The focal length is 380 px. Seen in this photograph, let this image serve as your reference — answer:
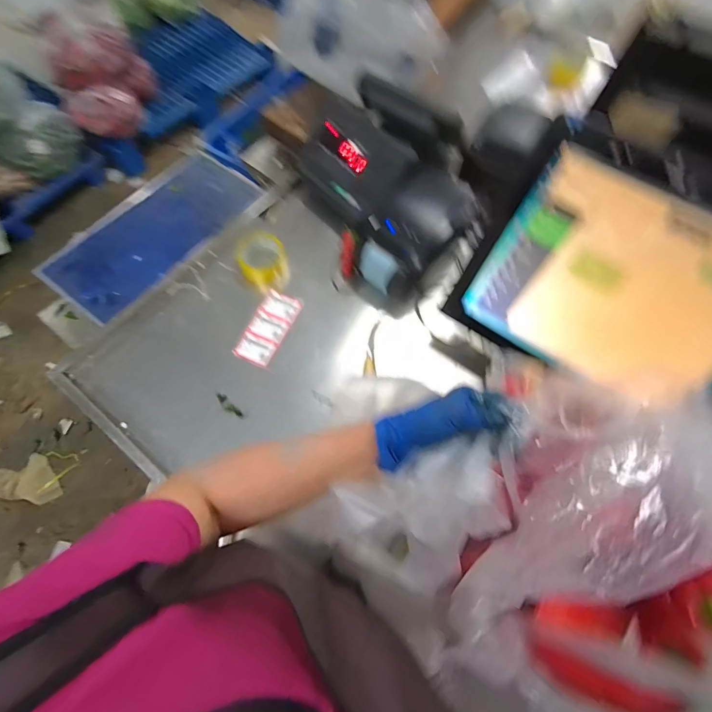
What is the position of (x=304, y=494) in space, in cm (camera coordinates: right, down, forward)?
(-4.9, 13.2, 36.3)

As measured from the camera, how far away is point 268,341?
0.727 metres

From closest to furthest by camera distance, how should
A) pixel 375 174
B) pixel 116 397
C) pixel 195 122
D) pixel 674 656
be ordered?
1. pixel 674 656
2. pixel 116 397
3. pixel 375 174
4. pixel 195 122

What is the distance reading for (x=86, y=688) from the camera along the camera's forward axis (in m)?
0.176

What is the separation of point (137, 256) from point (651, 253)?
1.156 metres

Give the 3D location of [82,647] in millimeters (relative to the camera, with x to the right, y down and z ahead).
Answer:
(-139, 147, 192)

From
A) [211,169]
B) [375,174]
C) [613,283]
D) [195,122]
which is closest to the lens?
[613,283]

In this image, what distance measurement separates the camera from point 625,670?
0.378 metres

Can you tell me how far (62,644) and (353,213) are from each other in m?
0.773

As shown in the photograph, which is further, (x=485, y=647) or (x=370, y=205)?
(x=370, y=205)

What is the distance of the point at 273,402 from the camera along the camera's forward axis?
27.53 inches

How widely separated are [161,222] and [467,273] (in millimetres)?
973

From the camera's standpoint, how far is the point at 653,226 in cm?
47.8

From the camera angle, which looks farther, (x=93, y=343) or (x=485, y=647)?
(x=93, y=343)

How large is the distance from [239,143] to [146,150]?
2.444ft

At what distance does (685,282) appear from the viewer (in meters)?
0.491

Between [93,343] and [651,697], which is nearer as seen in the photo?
[651,697]

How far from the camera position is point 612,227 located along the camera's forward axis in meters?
0.497

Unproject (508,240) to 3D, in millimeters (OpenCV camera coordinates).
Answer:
(226, -171, 571)

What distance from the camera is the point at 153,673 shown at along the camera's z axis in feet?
0.639

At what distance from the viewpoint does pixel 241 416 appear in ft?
2.227

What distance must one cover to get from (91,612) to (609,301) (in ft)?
2.091

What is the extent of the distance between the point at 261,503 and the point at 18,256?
2156 mm
